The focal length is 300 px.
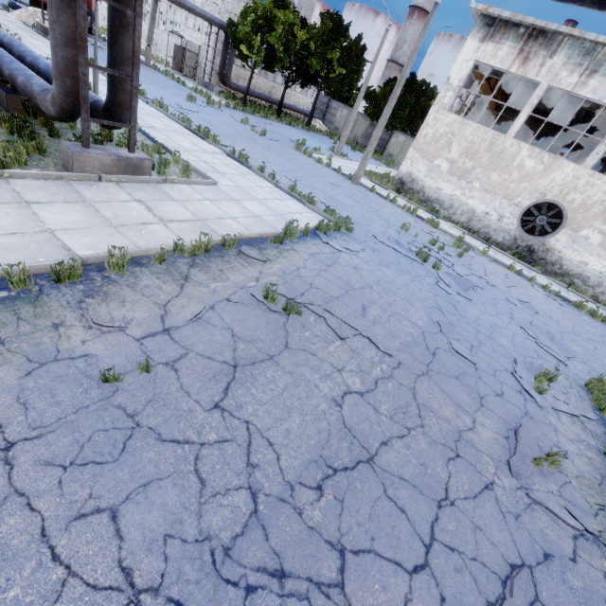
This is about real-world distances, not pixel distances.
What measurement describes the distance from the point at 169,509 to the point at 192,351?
1.92 meters

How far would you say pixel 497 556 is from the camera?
349 cm

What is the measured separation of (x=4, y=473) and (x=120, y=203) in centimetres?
567

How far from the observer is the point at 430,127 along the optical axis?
1923 cm

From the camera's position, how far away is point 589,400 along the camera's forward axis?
7.40 meters

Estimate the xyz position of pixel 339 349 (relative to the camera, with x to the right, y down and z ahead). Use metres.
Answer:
(0.65, 0.84, 5.40)

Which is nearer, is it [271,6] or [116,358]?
[116,358]

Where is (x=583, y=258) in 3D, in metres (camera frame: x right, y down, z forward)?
(15.48, -2.43, 16.70)

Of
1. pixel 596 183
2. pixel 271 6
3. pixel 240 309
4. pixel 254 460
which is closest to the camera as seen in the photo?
pixel 254 460

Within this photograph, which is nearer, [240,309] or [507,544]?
[507,544]

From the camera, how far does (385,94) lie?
35.4 meters

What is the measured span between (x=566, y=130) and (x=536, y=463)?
37.0 m

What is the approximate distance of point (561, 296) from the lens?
48.3 ft

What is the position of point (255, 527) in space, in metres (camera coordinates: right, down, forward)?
(-0.45, 2.12, 2.86)

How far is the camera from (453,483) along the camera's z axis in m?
4.05

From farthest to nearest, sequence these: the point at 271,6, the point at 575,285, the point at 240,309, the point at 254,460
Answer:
the point at 271,6 → the point at 575,285 → the point at 240,309 → the point at 254,460

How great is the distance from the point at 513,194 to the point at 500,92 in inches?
656

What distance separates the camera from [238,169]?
1196 cm

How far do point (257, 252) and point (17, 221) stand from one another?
4.19 meters

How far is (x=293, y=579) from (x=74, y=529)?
1856mm

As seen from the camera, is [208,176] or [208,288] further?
[208,176]

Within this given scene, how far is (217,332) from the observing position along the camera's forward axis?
15.2 ft

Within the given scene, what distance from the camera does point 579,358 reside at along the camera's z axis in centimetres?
937
